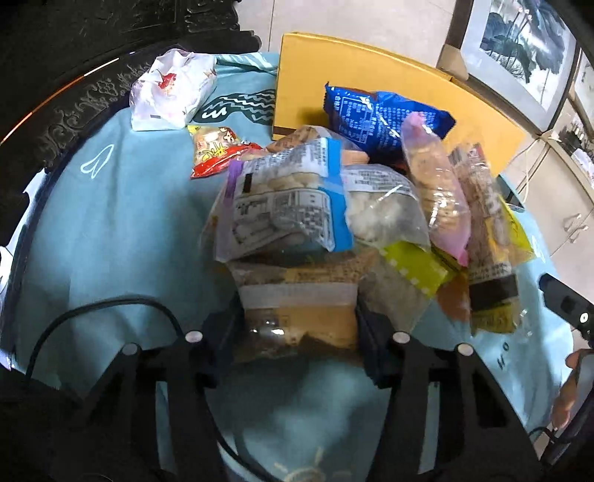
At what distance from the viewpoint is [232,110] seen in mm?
281

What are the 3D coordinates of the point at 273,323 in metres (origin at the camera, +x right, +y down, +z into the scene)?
(-0.009, 0.035, 0.088)

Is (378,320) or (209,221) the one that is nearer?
(378,320)

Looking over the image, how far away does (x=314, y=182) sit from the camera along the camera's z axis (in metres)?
0.111

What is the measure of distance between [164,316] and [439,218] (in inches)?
6.94

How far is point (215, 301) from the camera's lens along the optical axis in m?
0.127

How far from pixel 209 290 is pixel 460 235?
15.6 centimetres

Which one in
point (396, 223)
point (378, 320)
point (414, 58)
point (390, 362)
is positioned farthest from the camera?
point (414, 58)

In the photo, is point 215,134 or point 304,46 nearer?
point 304,46

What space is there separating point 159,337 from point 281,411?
8.1 centimetres

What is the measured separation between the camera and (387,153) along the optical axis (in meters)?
0.177

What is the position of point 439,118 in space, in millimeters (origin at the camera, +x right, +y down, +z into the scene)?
(114, -94, 138)

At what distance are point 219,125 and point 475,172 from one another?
0.920 ft

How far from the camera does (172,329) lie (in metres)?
0.112

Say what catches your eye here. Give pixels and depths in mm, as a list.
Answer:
- yellow cardboard box (371, 85): 174 mm
- teal tablecloth (122, 230): 142 mm
- red packet (215, 152): 189 mm
- white bag (171, 89): 223 mm

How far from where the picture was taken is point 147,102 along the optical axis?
0.675 ft

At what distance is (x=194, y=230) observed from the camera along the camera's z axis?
15.6 cm

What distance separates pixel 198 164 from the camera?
0.189 meters
